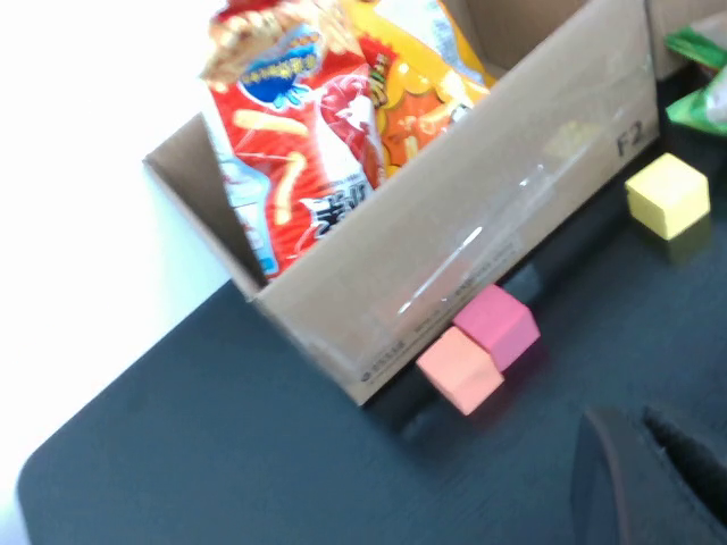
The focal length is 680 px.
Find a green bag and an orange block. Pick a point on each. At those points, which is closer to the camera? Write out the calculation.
Green bag: pixel (700, 42), depth ≈ 52.5 cm
Orange block: pixel (460, 369), depth ≈ 44.8 cm
Comparison: 44.8 < 52.5
Closer: orange block
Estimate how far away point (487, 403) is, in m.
0.463
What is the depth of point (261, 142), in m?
0.417
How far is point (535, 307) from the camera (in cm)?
49.2
